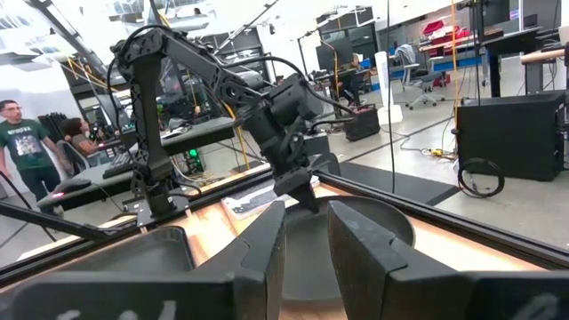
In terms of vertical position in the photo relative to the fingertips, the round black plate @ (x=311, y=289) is further down.
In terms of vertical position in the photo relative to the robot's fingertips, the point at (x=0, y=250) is further down.
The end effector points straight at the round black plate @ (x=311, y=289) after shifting 3cm to the right and 23cm down.
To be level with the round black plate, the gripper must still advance 19cm.
